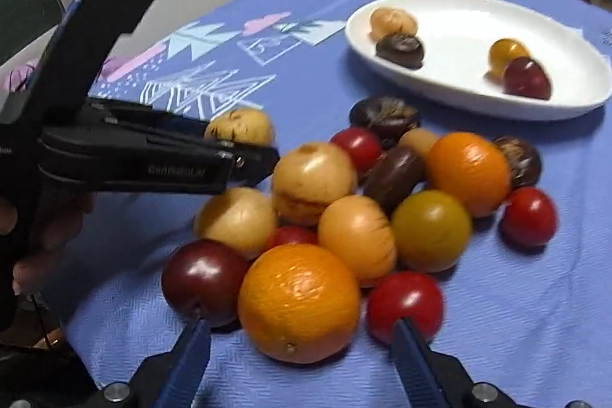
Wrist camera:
Teleop here, how wide is the orange located at (x=300, y=296) so I can set the jaws in meters? Answer: 0.045 meters
